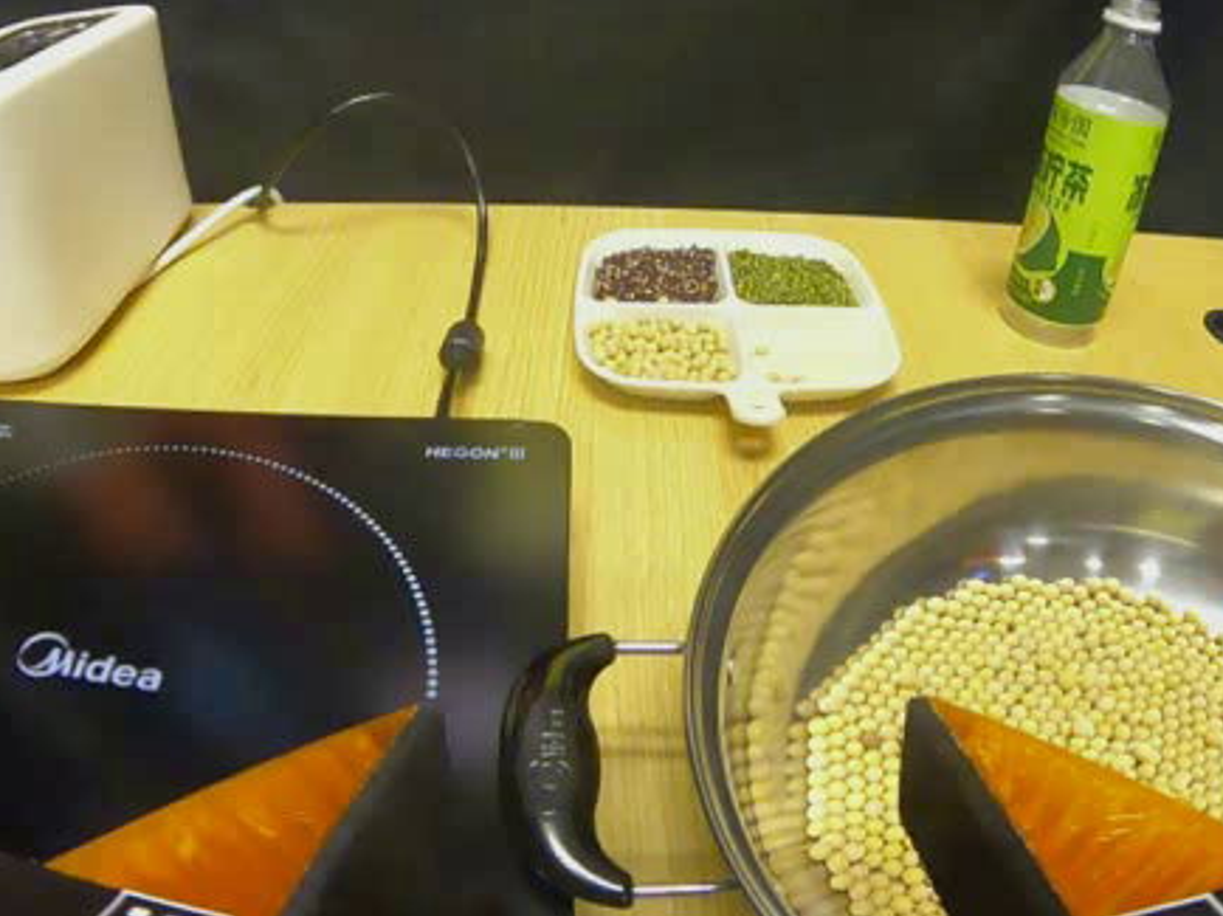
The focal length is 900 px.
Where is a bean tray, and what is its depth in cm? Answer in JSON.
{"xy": [739, 317], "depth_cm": 41.5}
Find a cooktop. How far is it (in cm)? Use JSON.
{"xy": [147, 641], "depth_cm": 19.3}
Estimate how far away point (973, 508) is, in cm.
29.3
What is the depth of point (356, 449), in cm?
27.7
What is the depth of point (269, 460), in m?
0.265
